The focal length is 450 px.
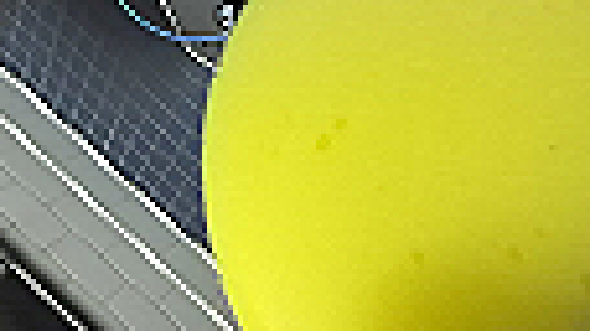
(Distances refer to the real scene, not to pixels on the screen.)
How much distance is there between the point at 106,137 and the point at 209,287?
41.8 centimetres

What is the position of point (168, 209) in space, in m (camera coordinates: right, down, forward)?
(-0.297, 0.104, 1.045)

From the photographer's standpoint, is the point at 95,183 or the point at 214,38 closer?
the point at 214,38

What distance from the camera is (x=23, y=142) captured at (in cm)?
100.1

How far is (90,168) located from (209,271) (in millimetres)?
366

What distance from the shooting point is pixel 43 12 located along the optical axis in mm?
957

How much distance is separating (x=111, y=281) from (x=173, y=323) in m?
0.153

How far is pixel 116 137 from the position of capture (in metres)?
1.018

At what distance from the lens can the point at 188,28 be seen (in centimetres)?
46.2

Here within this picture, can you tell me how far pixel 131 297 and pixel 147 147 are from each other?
12.68 inches

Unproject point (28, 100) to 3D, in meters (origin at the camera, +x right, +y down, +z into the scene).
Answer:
(-0.634, -0.153, 1.069)

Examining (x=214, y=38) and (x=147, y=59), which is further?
(x=147, y=59)

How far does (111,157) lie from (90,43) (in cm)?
26.1

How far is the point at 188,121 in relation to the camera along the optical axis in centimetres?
90.9

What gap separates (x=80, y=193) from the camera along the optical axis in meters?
0.988

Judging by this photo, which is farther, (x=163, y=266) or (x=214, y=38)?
(x=163, y=266)

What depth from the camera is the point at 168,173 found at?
0.995 meters

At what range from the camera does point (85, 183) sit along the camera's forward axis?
1006 millimetres

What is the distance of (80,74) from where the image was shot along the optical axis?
38.86 inches

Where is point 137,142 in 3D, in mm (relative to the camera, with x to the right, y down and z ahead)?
(-348, -50, 995)

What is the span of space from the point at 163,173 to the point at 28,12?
1.454 feet
